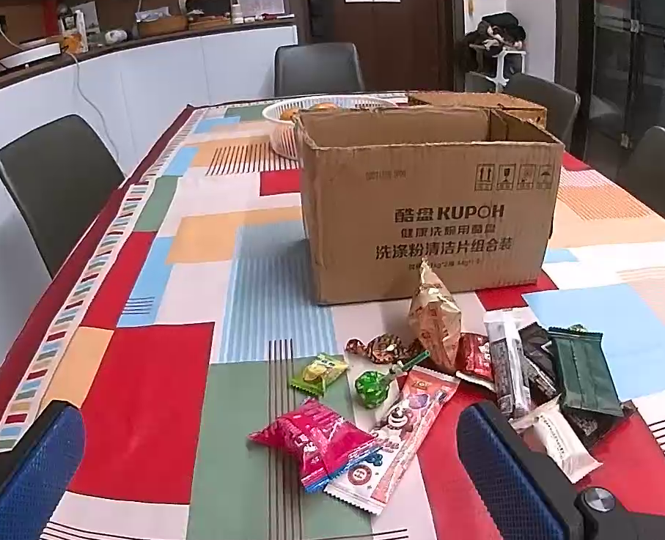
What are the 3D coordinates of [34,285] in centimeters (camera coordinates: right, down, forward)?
(-88.3, 4.4, 113.1)

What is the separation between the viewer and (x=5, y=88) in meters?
0.975

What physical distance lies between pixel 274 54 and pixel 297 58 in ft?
0.355

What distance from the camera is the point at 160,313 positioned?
0.413 m

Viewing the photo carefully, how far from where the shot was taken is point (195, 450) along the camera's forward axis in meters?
0.282

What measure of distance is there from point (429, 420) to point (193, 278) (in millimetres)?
293

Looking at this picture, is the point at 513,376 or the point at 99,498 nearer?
the point at 99,498

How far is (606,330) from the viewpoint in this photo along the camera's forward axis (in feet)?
1.224

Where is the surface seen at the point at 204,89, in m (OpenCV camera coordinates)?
(-0.609, -0.892, 2.025)

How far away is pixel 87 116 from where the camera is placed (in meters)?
1.513

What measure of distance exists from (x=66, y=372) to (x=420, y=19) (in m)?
2.729

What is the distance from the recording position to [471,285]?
425 mm

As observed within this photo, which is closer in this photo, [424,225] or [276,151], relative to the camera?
[424,225]

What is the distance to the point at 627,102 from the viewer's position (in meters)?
1.551

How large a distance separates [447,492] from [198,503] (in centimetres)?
15.7

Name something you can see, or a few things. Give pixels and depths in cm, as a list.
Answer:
- gold pyramid pack (434, 318): 32.0 cm
- dark green packet (581, 369): 30.1 cm
- pink packet (313, 439): 25.8 cm
- open cardboard box (430, 212): 37.5 cm
- white bar (559, 435): 25.2 cm
- patchwork tablecloth (144, 380): 33.6 cm

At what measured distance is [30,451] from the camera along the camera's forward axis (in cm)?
7.3

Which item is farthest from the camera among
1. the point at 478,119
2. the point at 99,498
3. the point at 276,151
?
the point at 276,151
